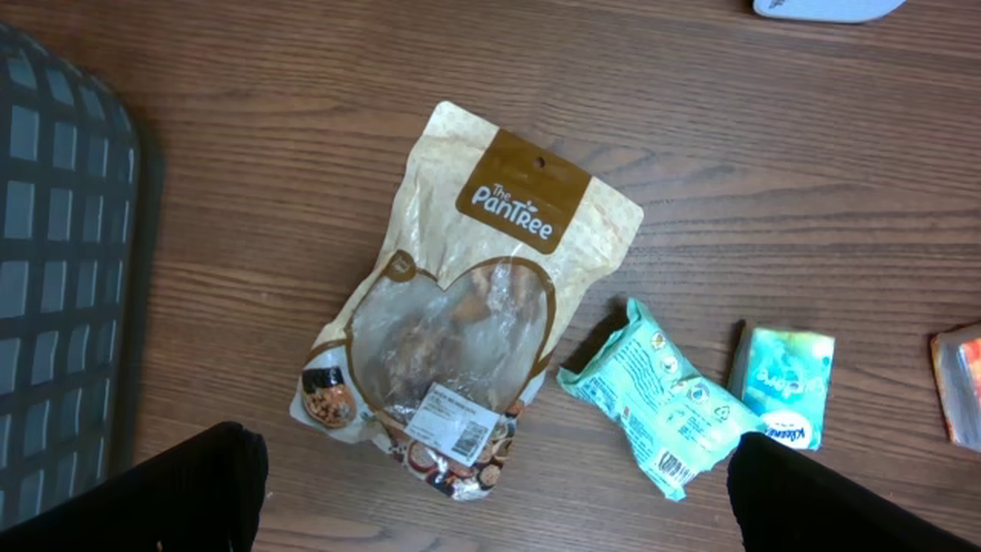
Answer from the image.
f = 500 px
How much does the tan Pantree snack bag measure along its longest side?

217 mm.

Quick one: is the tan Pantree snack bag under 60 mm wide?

No.

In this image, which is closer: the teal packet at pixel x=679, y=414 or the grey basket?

The grey basket.

